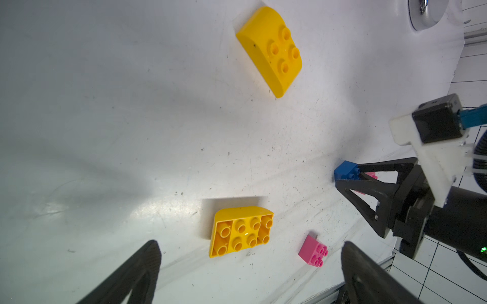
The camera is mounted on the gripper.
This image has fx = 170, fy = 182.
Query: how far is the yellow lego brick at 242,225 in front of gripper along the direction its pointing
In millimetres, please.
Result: about 48 millimetres
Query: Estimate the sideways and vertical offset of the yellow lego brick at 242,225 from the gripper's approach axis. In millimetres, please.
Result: 8 millimetres left and 36 millimetres down
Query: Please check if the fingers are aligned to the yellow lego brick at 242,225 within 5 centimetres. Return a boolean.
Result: true
